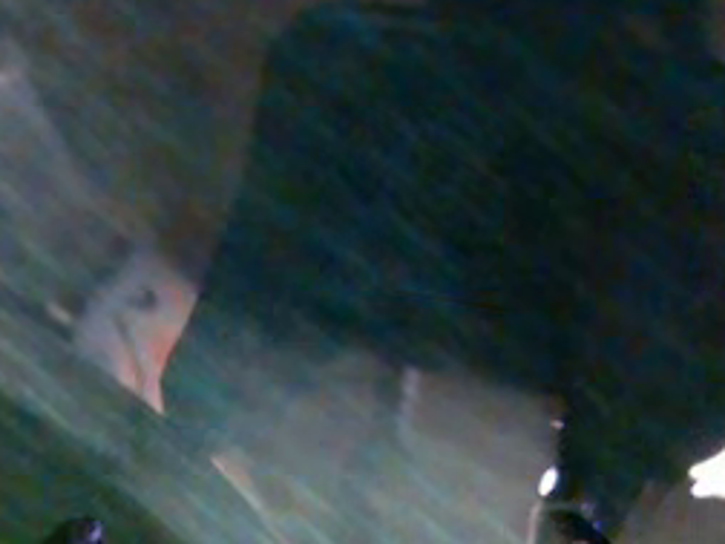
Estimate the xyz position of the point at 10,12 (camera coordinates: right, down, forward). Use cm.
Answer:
(-3.4, -2.5, 8.7)

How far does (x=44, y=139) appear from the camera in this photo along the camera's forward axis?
0.09 m

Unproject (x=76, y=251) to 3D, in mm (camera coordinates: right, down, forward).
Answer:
(-31, -2, 98)

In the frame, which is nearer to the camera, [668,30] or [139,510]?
[668,30]

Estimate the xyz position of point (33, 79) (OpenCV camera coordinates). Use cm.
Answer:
(-3.2, -1.9, 9.0)

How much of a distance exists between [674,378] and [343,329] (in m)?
0.03

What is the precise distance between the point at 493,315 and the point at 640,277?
14 millimetres

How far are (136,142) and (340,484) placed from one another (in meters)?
0.04

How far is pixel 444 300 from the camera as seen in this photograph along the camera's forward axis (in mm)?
94

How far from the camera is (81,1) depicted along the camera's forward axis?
3.36 inches

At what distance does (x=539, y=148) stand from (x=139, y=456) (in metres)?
0.06

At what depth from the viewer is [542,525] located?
0.343 feet

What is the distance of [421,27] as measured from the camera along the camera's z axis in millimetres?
82

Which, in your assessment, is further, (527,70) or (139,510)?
(139,510)

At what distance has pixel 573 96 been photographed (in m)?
0.08

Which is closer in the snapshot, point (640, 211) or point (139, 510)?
point (640, 211)

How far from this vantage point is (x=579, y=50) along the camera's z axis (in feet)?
0.27

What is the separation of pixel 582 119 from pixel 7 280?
63mm

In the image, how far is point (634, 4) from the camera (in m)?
0.08

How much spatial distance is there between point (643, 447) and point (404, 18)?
0.05m

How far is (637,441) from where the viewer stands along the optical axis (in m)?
0.10
